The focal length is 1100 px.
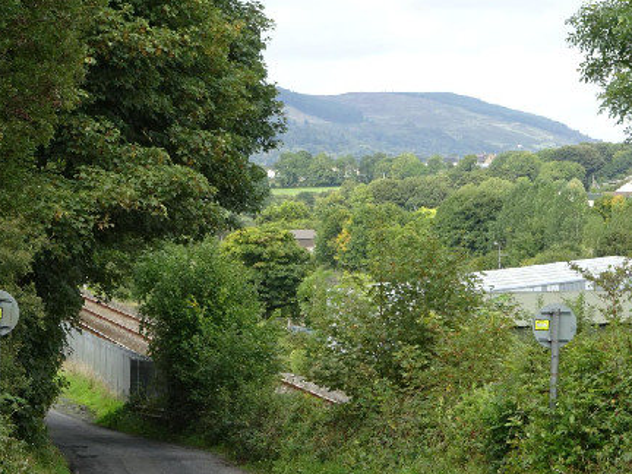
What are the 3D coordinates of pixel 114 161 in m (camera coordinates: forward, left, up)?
(20.47, 3.70, 1.38)

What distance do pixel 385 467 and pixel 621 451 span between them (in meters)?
6.19

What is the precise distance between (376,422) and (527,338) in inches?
127

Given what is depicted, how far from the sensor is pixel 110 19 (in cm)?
1992

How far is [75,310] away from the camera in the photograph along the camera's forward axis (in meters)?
23.8

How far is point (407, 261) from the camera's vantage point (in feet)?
67.7

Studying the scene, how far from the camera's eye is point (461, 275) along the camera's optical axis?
20.8 metres

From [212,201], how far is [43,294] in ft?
13.1

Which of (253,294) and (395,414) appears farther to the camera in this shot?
(253,294)

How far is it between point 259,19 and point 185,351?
998 cm

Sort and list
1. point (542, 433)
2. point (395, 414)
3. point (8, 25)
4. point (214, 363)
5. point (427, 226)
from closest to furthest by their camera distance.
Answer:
point (8, 25)
point (542, 433)
point (395, 414)
point (427, 226)
point (214, 363)

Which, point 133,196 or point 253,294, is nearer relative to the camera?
point 133,196

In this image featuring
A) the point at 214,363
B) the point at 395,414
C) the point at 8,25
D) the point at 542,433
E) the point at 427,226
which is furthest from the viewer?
the point at 214,363

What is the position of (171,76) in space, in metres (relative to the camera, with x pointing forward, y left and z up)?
(22.35, 2.89, 3.21)

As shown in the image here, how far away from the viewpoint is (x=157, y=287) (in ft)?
113

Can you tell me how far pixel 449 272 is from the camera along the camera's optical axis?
20650mm

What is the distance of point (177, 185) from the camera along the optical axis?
2032cm

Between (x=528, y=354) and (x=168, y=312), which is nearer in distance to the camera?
(x=528, y=354)

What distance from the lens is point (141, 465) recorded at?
81.1ft

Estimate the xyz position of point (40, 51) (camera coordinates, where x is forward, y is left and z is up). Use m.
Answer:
(7.83, 1.93, 1.30)

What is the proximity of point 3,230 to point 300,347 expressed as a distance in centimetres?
719

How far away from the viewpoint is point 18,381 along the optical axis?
18.4m

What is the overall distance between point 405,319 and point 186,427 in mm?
15650
